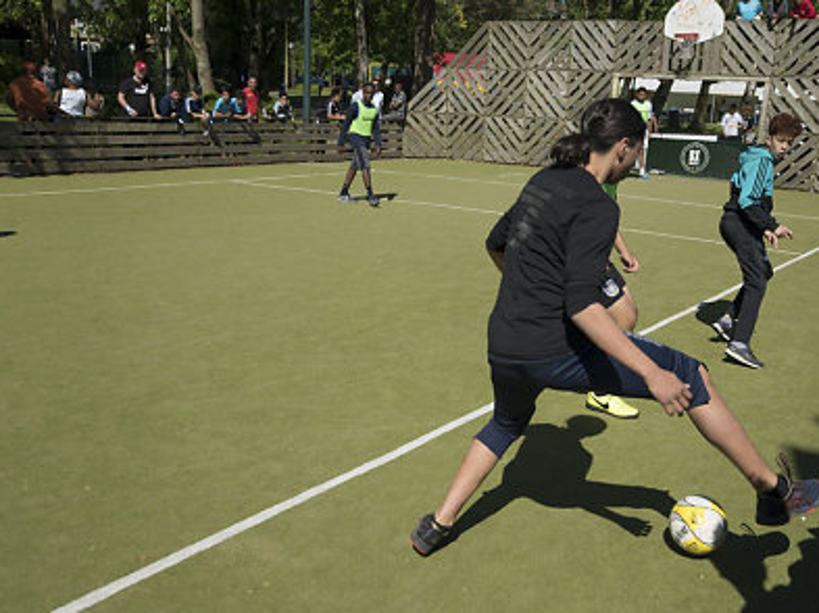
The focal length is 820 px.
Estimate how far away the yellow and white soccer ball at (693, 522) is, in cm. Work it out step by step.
Edge pixels: (697, 495), (697, 556)
True span ≈ 30.4 cm
Span in pixels = 556 − 495 = 61 px
Distance = focal length × true span / span in pixels = 820 × 30.4 / 61 = 408.7 cm
